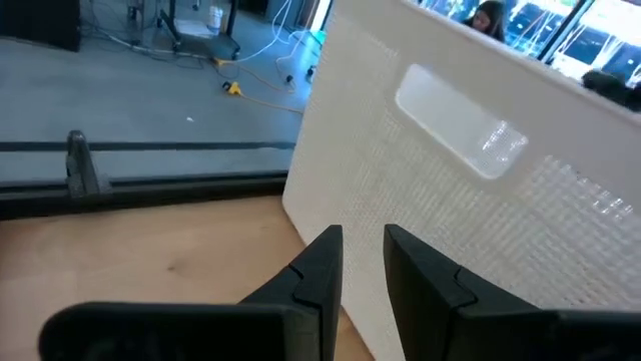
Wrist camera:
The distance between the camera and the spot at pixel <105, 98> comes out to 168.2 cm.
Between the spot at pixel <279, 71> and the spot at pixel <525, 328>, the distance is 304.3 cm.
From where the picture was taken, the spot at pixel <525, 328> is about 3.8 cm away.
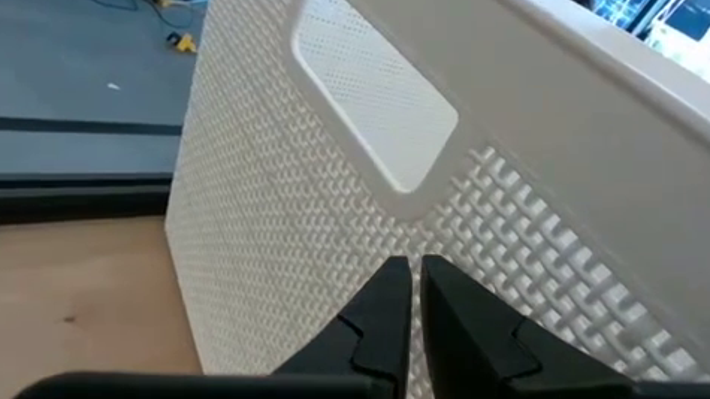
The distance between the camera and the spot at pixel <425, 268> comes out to 9.8 cm.
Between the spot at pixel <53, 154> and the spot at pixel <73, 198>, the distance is 134.1 cm.
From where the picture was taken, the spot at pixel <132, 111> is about 171.3 cm away.
